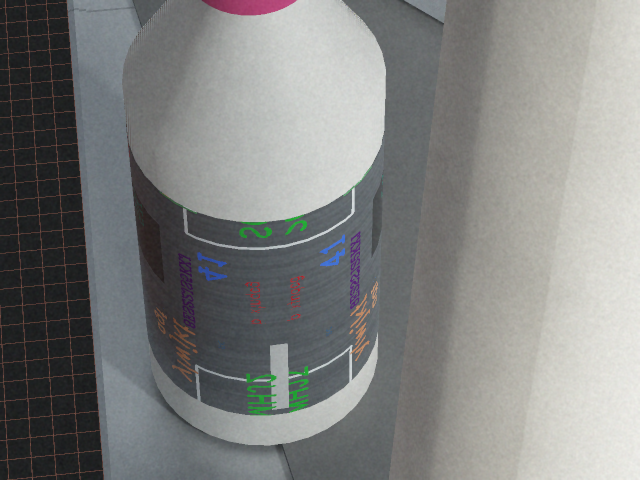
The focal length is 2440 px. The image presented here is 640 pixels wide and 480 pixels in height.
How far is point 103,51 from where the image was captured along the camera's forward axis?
29.54 inches

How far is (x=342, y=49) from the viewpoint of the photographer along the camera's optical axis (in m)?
0.570

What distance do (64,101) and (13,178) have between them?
0.231ft

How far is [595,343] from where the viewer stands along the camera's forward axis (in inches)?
13.38

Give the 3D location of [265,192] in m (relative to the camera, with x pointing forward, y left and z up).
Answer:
(0.573, 0.013, 0.011)

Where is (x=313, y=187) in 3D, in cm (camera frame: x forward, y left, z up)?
(57.7, 0.2, 1.2)

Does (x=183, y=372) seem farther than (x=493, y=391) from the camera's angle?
Yes

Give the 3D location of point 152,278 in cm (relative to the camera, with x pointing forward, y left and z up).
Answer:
(62.6, 4.3, -1.0)

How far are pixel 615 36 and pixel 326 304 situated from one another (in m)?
0.314

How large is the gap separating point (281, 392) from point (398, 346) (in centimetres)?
5.2

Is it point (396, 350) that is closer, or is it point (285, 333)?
point (285, 333)

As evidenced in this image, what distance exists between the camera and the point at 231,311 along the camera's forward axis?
2.010ft

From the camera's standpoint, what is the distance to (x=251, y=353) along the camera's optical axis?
626 millimetres

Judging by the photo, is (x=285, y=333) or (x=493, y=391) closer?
(x=493, y=391)

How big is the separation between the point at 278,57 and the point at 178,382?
128 mm

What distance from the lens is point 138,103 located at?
22.74 inches

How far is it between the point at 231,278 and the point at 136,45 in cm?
6.2

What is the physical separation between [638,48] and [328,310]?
1.040 feet

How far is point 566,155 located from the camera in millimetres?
323

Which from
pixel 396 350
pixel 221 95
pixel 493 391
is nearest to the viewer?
pixel 493 391

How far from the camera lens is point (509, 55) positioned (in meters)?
0.323

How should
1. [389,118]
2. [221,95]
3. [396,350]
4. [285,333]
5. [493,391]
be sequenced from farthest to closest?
[389,118], [396,350], [285,333], [221,95], [493,391]

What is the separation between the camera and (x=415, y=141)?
726mm
